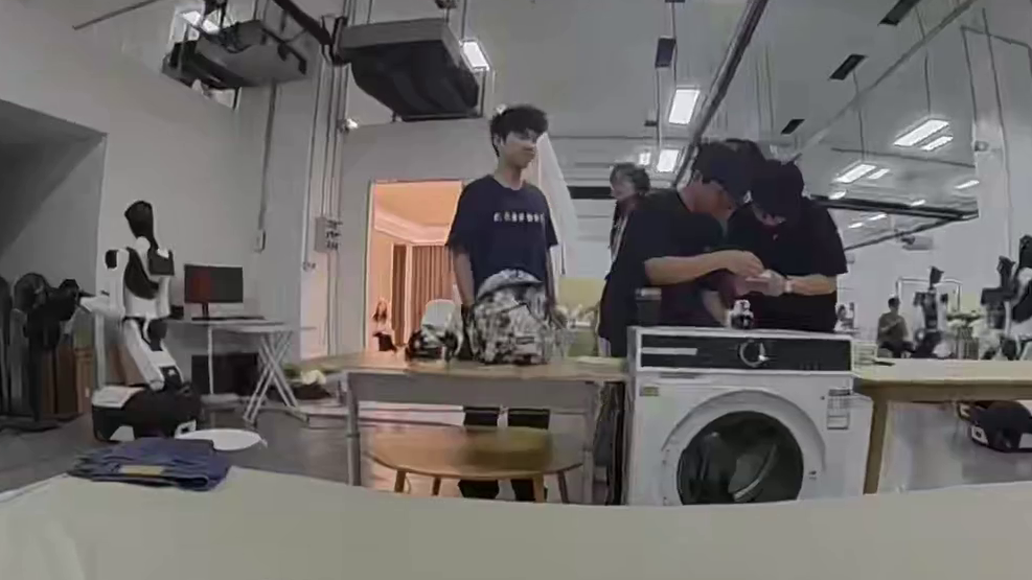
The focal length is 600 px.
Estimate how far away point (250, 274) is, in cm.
586.4
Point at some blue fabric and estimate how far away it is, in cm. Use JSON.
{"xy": [169, 463], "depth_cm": 88.7}
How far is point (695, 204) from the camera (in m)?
2.069
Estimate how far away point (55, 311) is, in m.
3.400
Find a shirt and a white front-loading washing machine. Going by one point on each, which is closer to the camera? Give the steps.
Shirt: at (504, 229), depth ≈ 244.1 cm
White front-loading washing machine: at (734, 418), depth ≈ 148.2 cm
Comparison: 148.2 < 244.1
Answer: white front-loading washing machine
